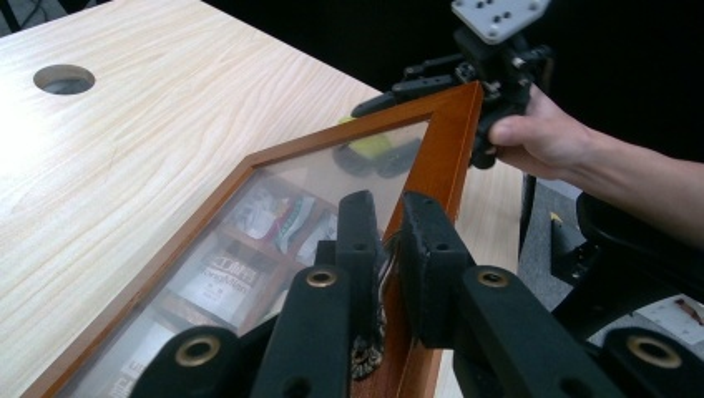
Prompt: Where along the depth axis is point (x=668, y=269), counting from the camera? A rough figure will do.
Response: The depth at point (x=668, y=269) is 376 mm.

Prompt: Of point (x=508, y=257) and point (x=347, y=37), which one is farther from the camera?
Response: Of point (x=347, y=37) and point (x=508, y=257), the more distant from the viewpoint is point (x=347, y=37).

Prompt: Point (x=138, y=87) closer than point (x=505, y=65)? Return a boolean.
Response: false

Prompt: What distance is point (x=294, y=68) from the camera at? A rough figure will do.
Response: The estimated depth of point (x=294, y=68) from the camera is 501 mm.

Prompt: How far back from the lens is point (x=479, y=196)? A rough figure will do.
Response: The z-distance from the camera to point (x=479, y=196) is 462 mm.

